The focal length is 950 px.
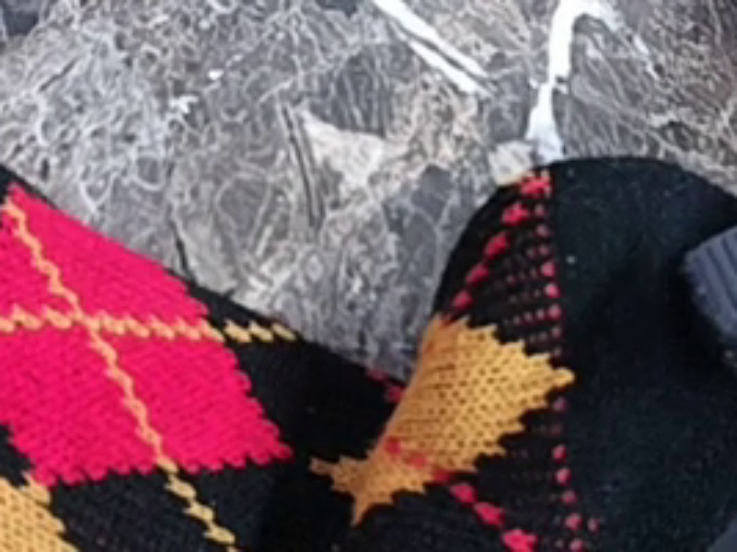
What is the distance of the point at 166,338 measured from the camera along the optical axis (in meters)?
0.110

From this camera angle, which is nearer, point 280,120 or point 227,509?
point 227,509

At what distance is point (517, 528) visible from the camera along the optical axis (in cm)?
9.1

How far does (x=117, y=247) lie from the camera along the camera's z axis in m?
0.112

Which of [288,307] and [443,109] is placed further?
[443,109]

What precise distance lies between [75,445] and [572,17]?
15.0 cm

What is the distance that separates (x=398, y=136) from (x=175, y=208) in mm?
45

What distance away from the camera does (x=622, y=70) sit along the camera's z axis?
0.665ft

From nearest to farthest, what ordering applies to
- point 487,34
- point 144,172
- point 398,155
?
point 144,172
point 398,155
point 487,34

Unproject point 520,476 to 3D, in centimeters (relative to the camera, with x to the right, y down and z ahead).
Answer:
(1.5, 2.0, 9.3)

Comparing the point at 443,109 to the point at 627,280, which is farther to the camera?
the point at 443,109

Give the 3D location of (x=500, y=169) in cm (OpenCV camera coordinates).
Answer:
(2.3, -1.9, 16.6)

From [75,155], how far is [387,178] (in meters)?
0.051

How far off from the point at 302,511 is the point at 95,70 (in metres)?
0.070

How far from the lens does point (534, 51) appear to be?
188 mm

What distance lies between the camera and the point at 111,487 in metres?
0.098

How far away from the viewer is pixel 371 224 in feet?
0.478

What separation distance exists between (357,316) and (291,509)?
0.115 feet

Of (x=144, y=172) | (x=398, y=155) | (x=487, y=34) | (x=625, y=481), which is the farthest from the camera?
(x=487, y=34)

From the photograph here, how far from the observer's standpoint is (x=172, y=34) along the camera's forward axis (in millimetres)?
144

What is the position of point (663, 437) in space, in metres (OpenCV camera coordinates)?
(0.031, 0.018, 0.097)

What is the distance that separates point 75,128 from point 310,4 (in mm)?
55

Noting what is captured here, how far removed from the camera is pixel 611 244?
0.102 meters
